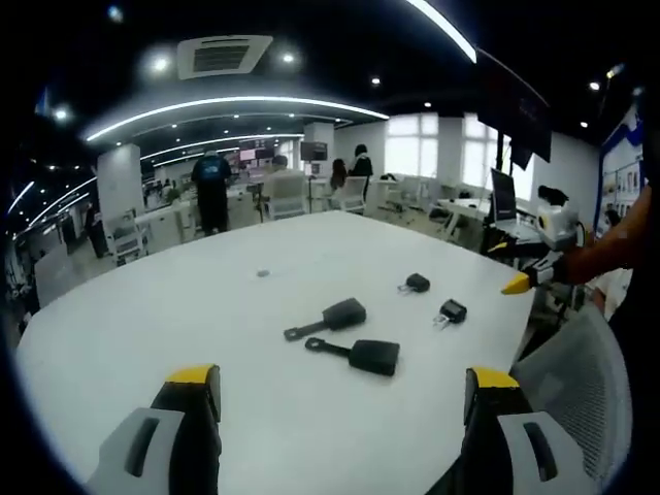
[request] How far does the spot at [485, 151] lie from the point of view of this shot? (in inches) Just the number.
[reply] 122.4
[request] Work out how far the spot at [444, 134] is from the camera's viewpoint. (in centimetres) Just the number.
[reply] 362.9
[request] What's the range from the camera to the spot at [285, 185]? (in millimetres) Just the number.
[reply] 2628
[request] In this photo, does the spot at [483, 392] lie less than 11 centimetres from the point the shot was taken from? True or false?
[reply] True.
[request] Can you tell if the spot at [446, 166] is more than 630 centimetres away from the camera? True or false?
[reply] False.
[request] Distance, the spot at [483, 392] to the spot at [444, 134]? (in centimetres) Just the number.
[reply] 504.9
